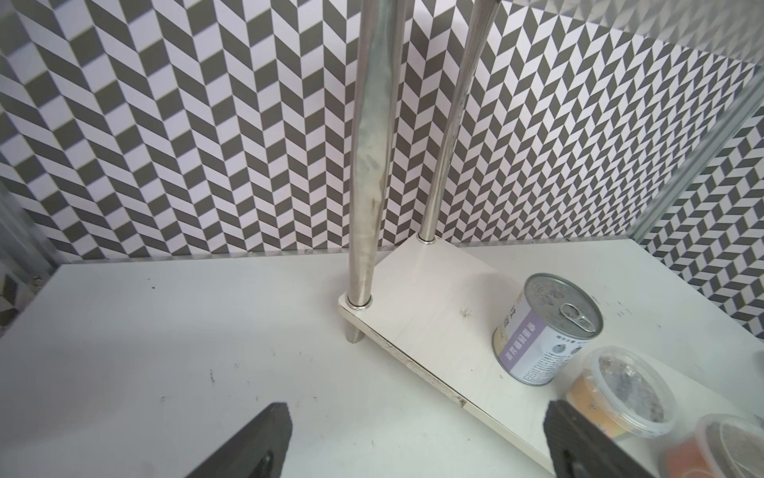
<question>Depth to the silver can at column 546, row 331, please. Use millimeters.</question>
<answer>247 mm</answer>
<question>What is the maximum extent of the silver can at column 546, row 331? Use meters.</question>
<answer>0.115 m</answer>
